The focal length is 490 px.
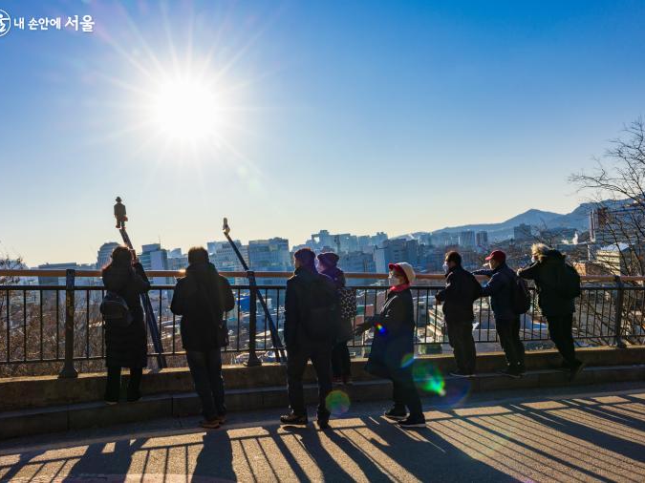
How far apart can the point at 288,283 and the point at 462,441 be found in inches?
92.7

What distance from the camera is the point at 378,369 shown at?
5424 mm

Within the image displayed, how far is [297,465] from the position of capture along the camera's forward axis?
13.8 ft

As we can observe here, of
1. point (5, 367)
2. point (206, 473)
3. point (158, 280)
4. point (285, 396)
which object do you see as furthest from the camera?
point (5, 367)

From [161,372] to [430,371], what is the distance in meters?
3.60

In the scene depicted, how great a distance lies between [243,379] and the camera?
6196mm

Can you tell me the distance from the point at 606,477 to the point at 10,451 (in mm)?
5203

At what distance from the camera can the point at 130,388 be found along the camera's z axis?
18.0ft

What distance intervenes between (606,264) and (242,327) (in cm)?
2041

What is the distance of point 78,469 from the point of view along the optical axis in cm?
412

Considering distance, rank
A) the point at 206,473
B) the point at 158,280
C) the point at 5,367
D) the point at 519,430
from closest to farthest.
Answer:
the point at 206,473
the point at 519,430
the point at 158,280
the point at 5,367

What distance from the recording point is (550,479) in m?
3.88

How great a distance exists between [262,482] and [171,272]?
3232mm

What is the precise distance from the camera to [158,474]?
3.99 meters

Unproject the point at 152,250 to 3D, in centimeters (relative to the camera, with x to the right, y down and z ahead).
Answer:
(-1234, 68, 3614)

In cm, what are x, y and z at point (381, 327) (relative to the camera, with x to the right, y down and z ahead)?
(67, 97, 549)

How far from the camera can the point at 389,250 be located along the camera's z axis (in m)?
75.0

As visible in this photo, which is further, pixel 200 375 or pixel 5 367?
pixel 5 367

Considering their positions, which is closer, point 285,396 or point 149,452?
point 149,452

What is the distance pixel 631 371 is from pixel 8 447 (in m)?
8.31

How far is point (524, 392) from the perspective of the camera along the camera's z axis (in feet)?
22.4

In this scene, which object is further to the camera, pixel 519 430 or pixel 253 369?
pixel 253 369

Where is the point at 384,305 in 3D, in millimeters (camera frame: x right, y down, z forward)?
(711, 739, 5598)
